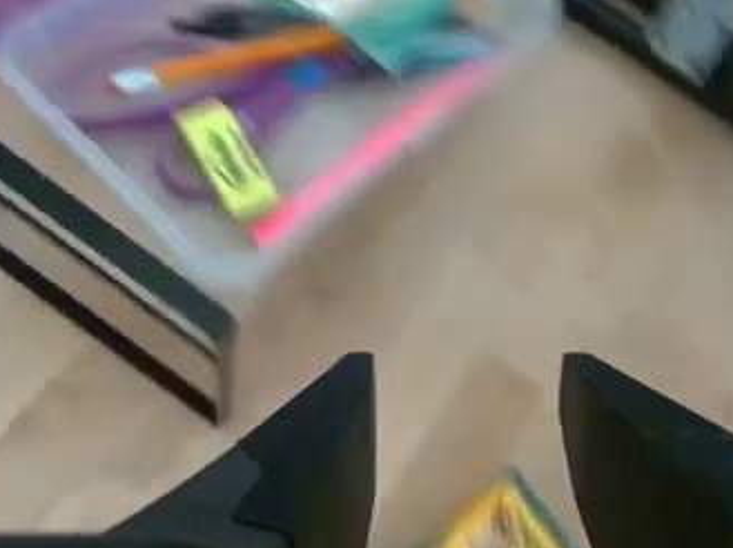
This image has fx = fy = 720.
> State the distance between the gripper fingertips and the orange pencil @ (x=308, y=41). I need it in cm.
23.8
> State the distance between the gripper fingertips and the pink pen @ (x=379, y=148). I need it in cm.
21.2
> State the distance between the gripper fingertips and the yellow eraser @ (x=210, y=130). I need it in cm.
20.7
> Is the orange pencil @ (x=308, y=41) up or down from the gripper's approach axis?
up
